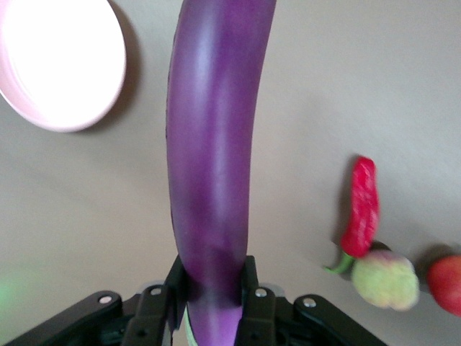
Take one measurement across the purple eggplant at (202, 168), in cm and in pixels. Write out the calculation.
Physical size ≈ 3.7 cm
Opposite edges: (168, 165), (249, 174)
Size in pixels = √((249 - 168)² + (174 - 165)²) = 81 px
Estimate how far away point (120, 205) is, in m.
0.429
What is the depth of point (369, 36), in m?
0.338
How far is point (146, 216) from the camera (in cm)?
42.8
